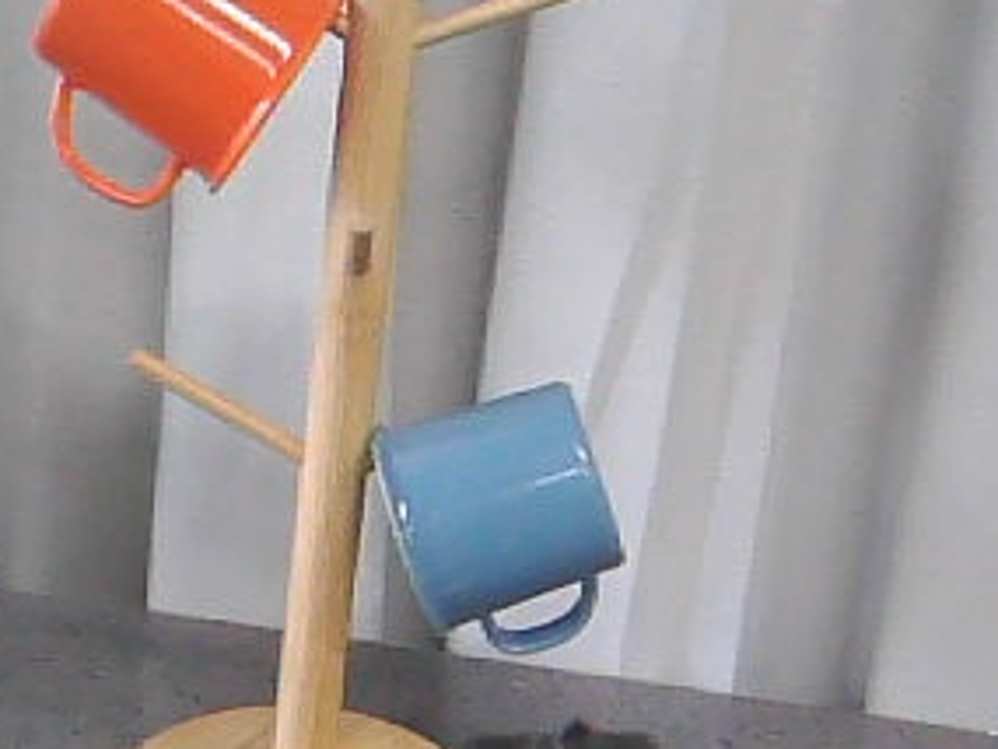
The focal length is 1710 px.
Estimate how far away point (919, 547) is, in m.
0.71
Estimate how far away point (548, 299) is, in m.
0.69
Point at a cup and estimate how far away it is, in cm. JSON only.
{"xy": [499, 502], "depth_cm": 54.0}
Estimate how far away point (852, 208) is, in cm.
68.1
